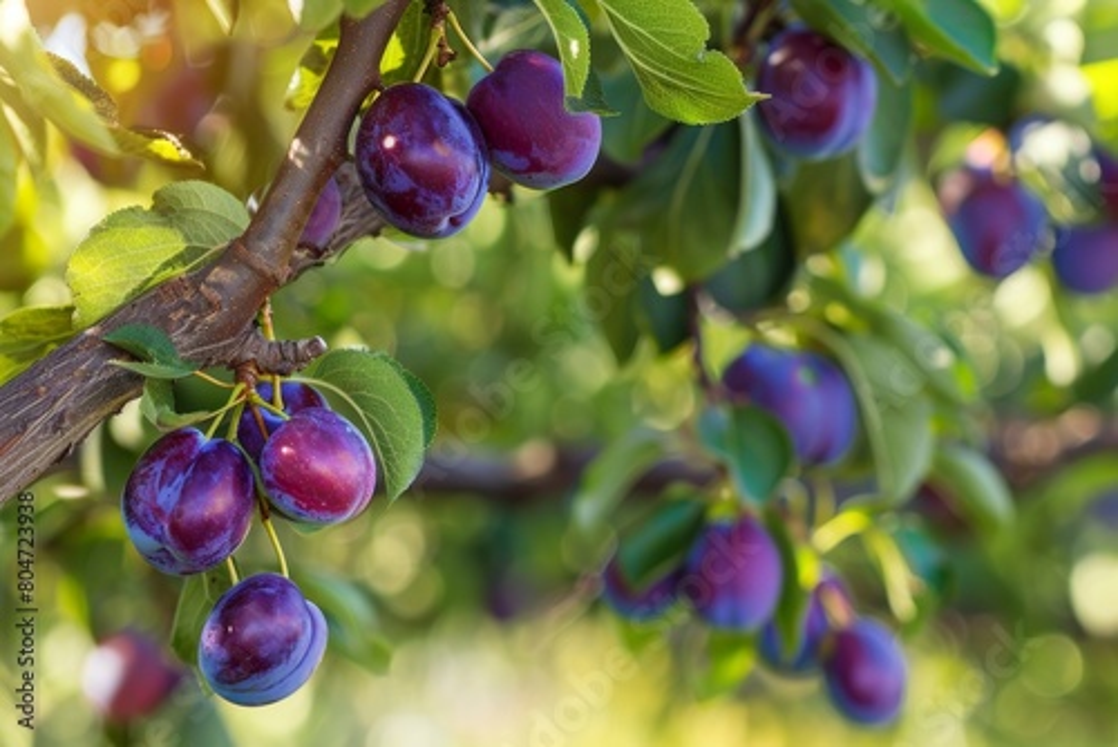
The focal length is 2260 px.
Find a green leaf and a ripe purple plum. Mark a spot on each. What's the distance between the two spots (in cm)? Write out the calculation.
Green leaf: pixel (150, 244), depth ≈ 69.4 cm
Ripe purple plum: pixel (421, 159), depth ≈ 66.1 cm
Gap in the image plane ≈ 8.8 cm
Depth gap = 69.4 - 66.1 = 3.3 cm
Total distance = √(gap in the image plane² + depth gap²) = √(8.8² + 3.3²) = 9.4 cm
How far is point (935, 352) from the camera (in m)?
1.018
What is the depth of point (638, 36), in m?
0.675
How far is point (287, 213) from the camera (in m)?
0.674
